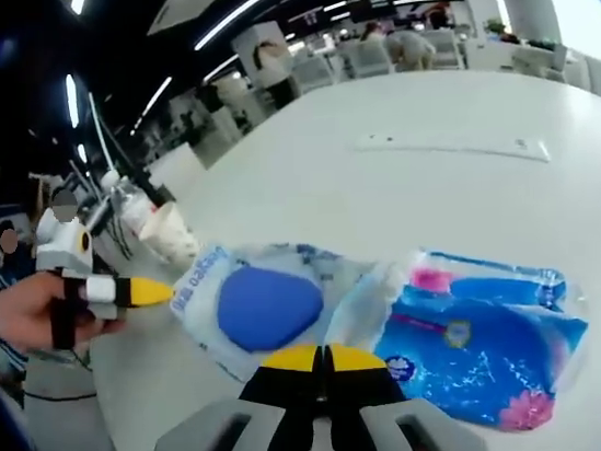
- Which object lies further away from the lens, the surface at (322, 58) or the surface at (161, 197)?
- The surface at (322, 58).
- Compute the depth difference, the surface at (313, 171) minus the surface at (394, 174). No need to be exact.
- 84 mm.
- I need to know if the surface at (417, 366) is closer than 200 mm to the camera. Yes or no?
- Yes.
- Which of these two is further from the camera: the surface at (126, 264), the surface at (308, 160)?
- The surface at (126, 264).
